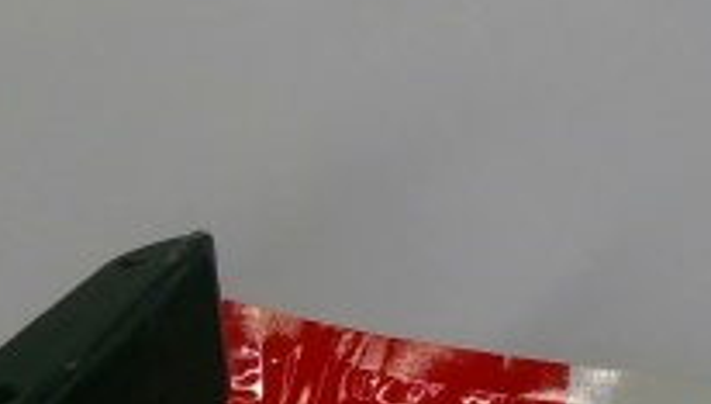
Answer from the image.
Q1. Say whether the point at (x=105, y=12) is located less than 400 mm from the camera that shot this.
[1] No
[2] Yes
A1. 2

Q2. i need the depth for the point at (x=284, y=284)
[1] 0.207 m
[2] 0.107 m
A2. 1

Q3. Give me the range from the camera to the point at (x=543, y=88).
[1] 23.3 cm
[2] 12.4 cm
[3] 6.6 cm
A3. 1

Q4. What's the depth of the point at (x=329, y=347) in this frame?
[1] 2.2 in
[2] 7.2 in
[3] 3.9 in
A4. 2

